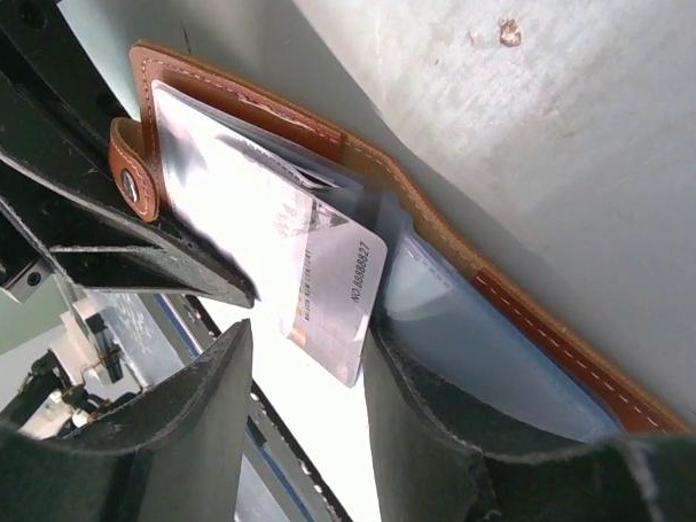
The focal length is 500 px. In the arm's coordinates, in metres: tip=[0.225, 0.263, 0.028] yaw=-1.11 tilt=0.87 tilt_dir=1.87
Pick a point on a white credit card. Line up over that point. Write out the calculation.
White credit card: pixel (310, 257)
Where the gripper would land: (313, 327)
Error right in the image ≈ -0.001 m
Error up in the image ≈ 0.027 m
Image right, in the arm's axes = (cos(yaw), sin(yaw)) = (cos(-1.11), sin(-1.11)) = (0.445, -0.896)
Image up, in the arm's axes = (-sin(yaw), cos(yaw)) = (0.896, 0.445)
Move = error right * image right + error up * image up = -0.001 * (0.445, -0.896) + 0.027 * (0.896, 0.445) = (0.024, 0.013) m
New position = tip + move = (0.225, 0.263) + (0.024, 0.013) = (0.249, 0.276) m
Distance to move = sqrt(0.024^2 + 0.013^2) = 0.027 m
Lined up before moving (within 0.02 m)? 0.027 >= 0.02, so no
